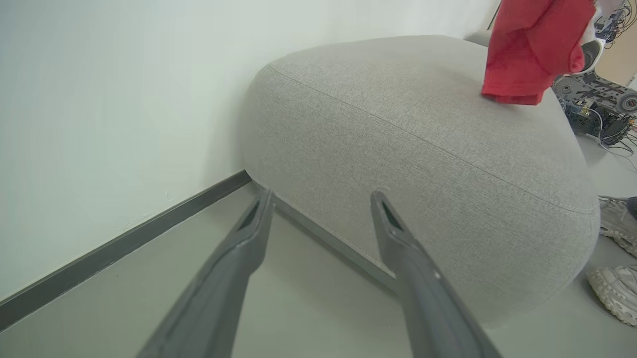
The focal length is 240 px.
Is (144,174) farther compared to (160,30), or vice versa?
(144,174)

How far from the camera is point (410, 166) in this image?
301 millimetres

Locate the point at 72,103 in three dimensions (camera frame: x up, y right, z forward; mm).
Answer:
(106, -297, 273)

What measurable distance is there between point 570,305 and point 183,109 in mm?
925

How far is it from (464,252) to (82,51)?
1.674 feet

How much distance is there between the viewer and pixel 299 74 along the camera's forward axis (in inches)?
14.32

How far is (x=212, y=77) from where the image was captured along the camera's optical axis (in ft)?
1.329

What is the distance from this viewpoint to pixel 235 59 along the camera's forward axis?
0.421m

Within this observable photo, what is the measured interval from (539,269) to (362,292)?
0.289 m

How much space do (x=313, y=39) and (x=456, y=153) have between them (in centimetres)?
43.5

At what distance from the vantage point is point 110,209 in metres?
0.379

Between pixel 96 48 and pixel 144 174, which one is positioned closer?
pixel 96 48

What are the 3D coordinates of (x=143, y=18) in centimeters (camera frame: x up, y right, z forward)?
(21.5, -21.9, 28.5)

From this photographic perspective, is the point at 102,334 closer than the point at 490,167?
No

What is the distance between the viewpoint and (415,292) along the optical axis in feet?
0.264

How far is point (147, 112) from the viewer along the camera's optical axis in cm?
34.9

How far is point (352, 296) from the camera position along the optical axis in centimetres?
46.5
